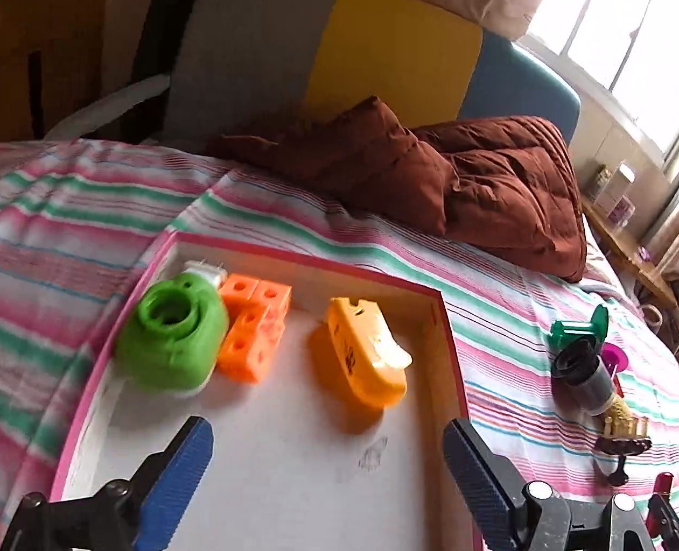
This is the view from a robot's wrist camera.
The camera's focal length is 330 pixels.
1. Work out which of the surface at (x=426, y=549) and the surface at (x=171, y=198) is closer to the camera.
the surface at (x=426, y=549)
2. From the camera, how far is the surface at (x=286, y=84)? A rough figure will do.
732 millimetres
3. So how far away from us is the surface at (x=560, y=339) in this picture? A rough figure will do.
281 millimetres
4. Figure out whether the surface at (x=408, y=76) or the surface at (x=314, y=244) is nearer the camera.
the surface at (x=314, y=244)
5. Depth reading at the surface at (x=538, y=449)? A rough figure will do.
195 millimetres
